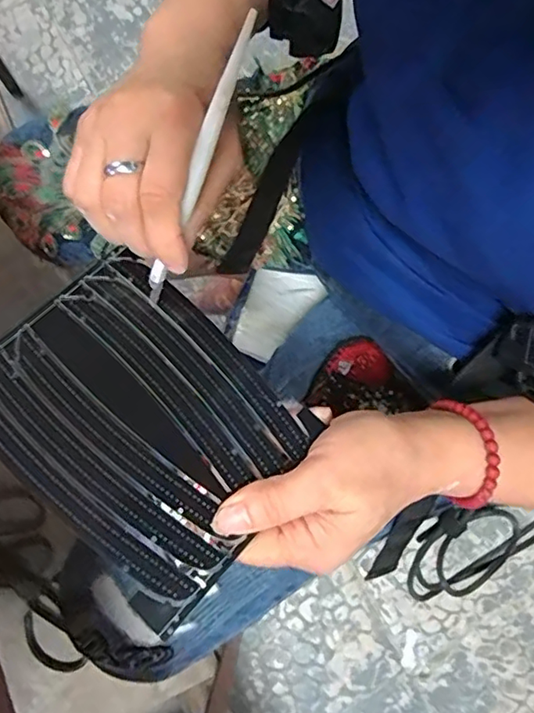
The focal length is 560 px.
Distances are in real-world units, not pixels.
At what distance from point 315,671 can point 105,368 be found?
0.614 meters

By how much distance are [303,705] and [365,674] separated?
10.5cm

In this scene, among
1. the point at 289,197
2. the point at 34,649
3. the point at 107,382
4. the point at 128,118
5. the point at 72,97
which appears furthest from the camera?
the point at 72,97

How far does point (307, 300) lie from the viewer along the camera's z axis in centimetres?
57.1

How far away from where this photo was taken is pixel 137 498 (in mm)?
271

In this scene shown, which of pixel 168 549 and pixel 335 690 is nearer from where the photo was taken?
pixel 168 549

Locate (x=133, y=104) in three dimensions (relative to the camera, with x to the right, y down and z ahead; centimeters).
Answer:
(-6.1, -11.4, 24.3)

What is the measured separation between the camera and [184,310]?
30.6 cm

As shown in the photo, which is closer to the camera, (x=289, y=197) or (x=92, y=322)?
(x=92, y=322)

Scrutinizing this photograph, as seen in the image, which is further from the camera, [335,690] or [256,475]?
[335,690]

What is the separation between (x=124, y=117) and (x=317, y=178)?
0.183 m

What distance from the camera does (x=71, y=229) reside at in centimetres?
52.7

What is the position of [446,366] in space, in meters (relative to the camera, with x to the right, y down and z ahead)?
(0.121, 0.006, 0.385)

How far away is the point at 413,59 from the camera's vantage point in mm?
243

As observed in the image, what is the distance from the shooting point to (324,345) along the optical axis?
0.455m

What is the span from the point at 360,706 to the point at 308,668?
95 millimetres

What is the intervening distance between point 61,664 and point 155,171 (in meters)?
0.631

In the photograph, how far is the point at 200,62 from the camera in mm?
273

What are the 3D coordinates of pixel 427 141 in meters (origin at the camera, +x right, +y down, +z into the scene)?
(0.075, -0.101, 0.255)

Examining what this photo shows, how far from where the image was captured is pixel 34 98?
109.8 cm

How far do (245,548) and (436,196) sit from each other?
0.188 metres

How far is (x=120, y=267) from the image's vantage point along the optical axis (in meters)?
0.307

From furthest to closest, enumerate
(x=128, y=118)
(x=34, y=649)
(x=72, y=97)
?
(x=72, y=97), (x=34, y=649), (x=128, y=118)
